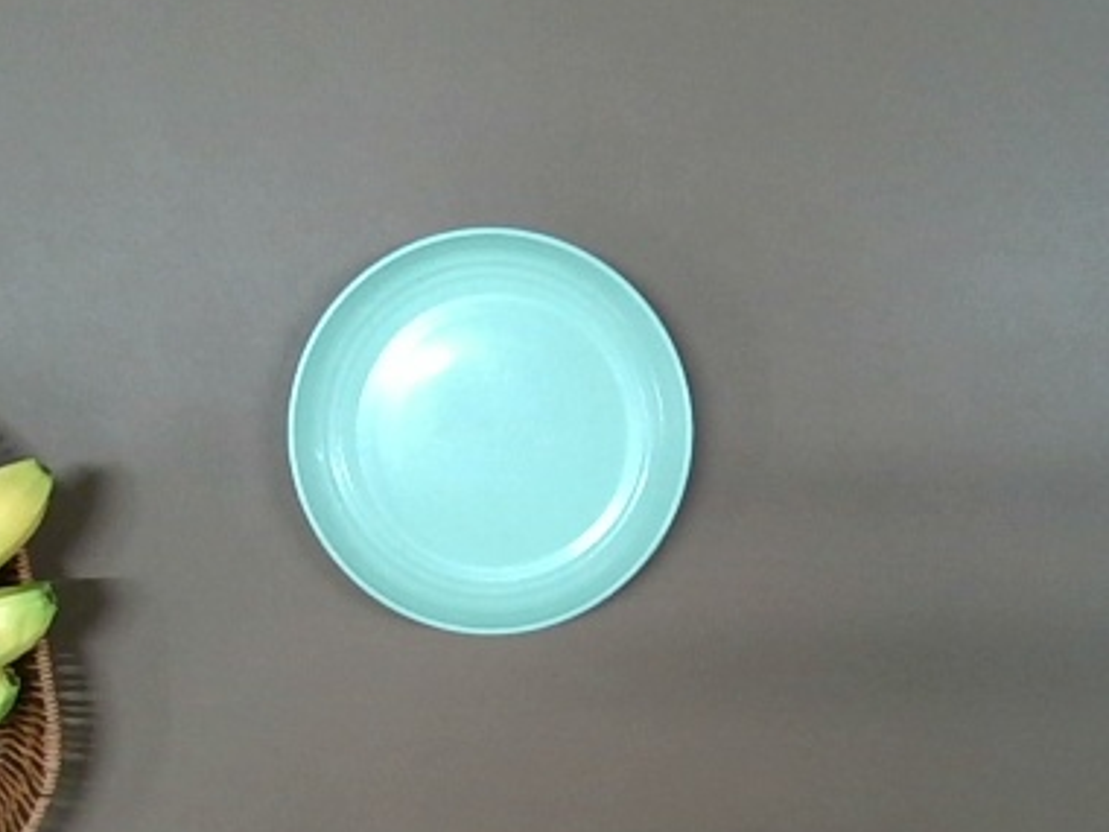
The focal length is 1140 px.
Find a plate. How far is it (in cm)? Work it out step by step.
Location: (491, 430)
Opposite edges: (490, 229), (490, 632)
Apparent size = 632 − 229 = 403 px
Real size ≈ 19.9 cm
Depth = focal length × real size / apparent size = 1140 × 19.9 / 403 = 56.3 cm
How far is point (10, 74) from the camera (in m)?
0.553
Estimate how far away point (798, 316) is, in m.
0.567
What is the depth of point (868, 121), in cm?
55.0
